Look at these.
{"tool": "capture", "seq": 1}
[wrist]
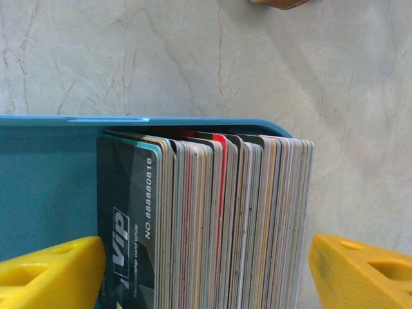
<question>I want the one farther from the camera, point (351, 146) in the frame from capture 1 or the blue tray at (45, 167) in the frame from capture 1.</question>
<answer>point (351, 146) in the frame from capture 1</answer>
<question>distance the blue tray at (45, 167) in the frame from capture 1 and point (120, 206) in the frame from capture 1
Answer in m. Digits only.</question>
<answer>0.041</answer>
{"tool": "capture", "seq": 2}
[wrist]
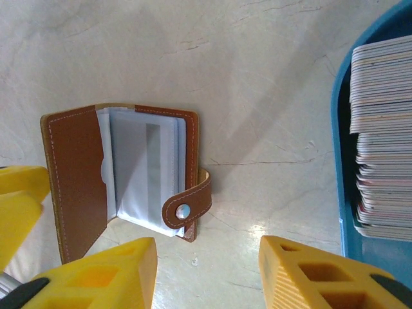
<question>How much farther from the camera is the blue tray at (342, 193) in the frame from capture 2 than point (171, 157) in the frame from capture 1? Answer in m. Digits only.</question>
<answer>0.028</answer>
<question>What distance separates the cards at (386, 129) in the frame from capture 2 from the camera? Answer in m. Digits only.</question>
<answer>0.081</answer>
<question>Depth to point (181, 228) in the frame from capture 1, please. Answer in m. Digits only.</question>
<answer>0.083</answer>
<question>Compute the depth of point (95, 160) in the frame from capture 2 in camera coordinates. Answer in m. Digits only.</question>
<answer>0.185</answer>
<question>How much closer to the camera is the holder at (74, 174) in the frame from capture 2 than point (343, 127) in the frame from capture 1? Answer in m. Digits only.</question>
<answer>0.036</answer>
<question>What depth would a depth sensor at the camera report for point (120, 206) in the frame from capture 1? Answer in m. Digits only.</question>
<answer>0.099</answer>
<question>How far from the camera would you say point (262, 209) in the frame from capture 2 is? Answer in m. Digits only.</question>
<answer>0.173</answer>
